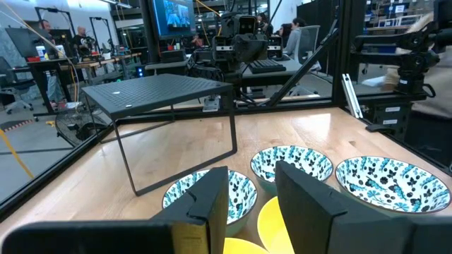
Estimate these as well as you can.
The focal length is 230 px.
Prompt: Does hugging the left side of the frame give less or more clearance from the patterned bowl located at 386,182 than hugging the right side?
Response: more

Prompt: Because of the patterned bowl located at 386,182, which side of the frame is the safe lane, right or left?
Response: left

